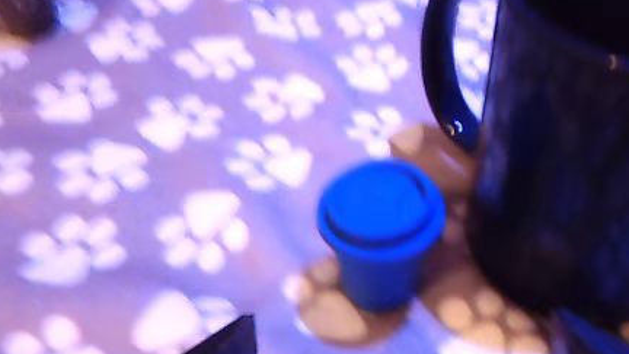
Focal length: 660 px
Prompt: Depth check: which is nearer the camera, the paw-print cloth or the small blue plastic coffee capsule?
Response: The small blue plastic coffee capsule.

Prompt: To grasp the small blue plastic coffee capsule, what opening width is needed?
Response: 3.3 cm.

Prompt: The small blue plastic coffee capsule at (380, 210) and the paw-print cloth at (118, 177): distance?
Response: 11.6 cm.

